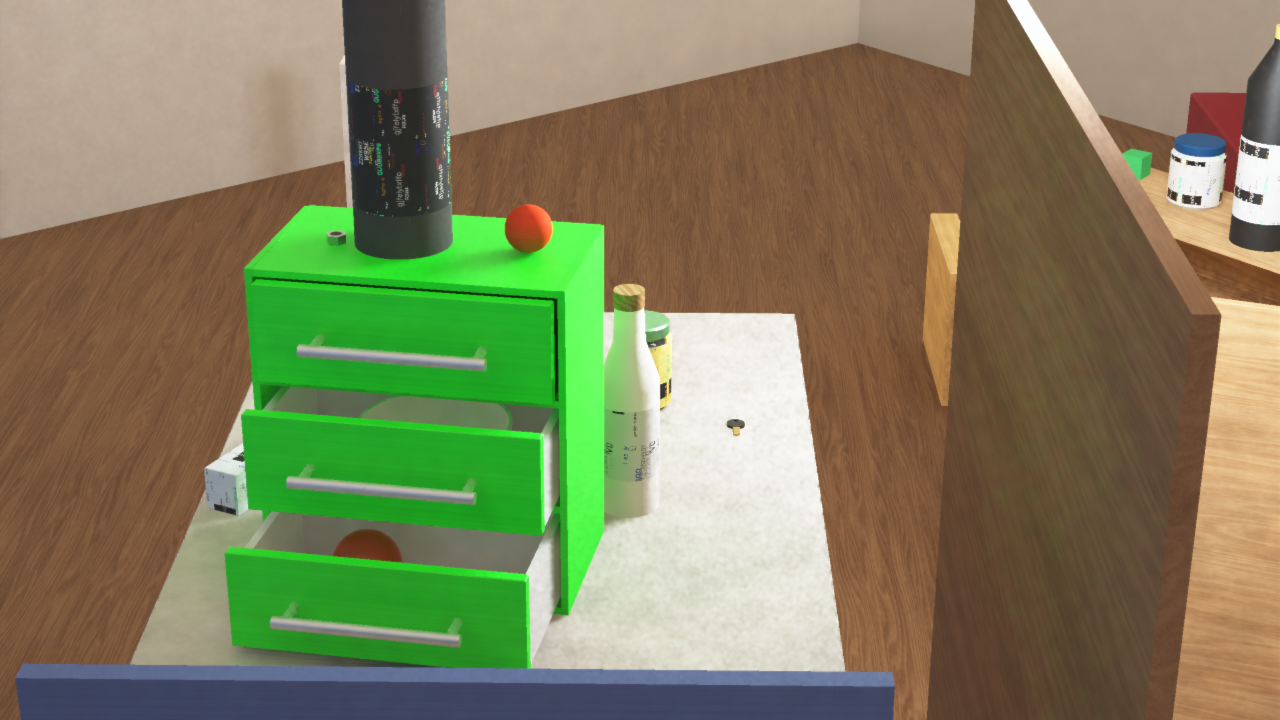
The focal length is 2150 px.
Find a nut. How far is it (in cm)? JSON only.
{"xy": [336, 238], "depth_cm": 191.9}
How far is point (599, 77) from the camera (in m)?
6.105
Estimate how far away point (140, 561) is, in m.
3.655
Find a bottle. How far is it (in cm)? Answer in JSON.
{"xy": [630, 412], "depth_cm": 207.7}
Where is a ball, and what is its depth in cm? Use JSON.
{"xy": [528, 228], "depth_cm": 188.1}
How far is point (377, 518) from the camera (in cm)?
187.6
